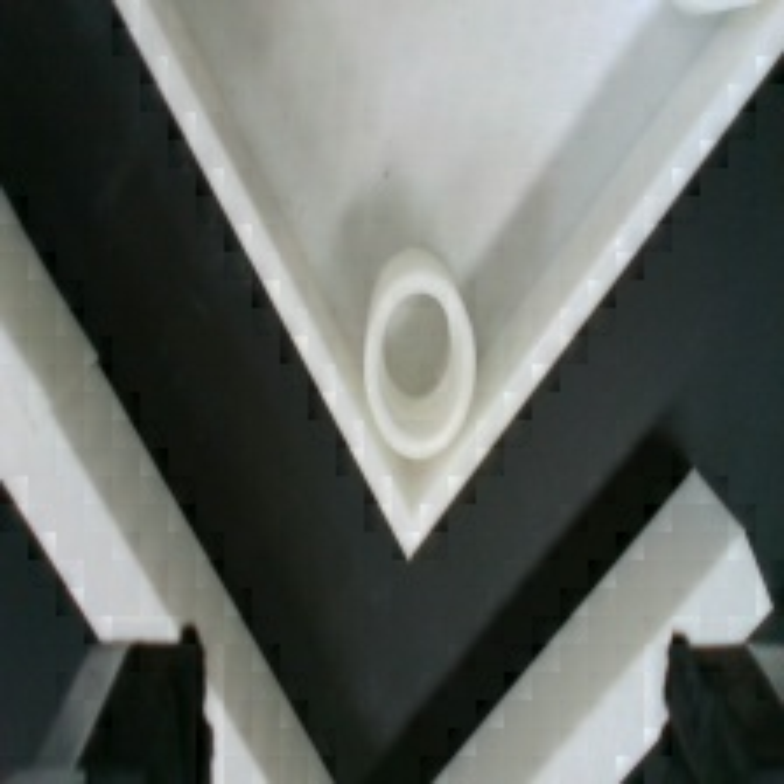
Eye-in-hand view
- I need the width of the rounded white lip at (418, 428). In cm, please. No need to be exact. Tell me briefly.
- Roughly 4 centimeters.
